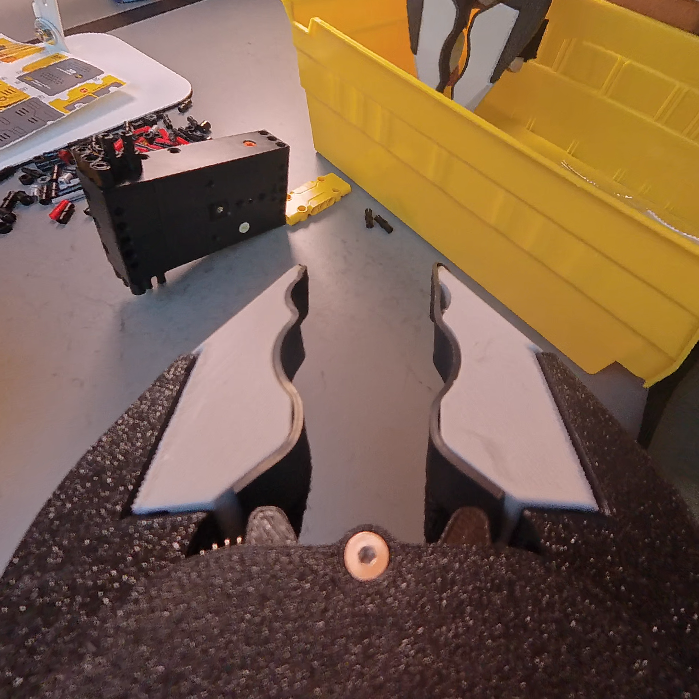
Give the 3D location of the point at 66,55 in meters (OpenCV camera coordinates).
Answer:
(-0.251, -0.266, 0.341)

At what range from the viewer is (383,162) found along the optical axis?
0.239 meters

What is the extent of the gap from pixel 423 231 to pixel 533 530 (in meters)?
0.221

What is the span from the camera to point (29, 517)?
17.8 centimetres

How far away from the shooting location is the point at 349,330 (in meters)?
0.225

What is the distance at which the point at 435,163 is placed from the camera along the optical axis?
201 mm

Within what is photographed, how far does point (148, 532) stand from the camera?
0.064 metres

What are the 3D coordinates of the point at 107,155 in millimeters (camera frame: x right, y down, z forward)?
(-104, -86, 169)

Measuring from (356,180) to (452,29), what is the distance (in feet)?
0.378

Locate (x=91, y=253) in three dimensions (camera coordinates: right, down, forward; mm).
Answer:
(-158, -62, 248)

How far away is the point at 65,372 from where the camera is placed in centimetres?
21.0

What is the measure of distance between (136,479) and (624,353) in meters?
0.202

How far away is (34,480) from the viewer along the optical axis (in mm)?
185

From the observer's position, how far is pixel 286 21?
0.429 m

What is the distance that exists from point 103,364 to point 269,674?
8.07 inches

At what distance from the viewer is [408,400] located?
0.674ft

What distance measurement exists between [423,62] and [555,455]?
0.944 ft

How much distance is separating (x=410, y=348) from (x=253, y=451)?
157 mm
